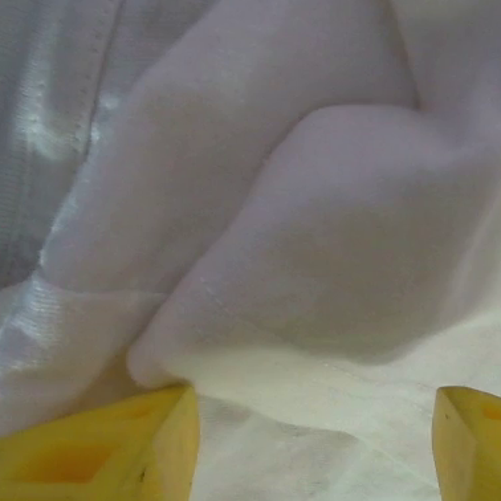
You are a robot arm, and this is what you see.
The sideways and vertical offset from the gripper's axis to the cloth at pixel <342, 176> is 0.4 cm right and 3.8 cm up.
The forward offset of the cloth at pixel <342, 176> from the gripper's fingertips along the tool axis is 0.7 cm.
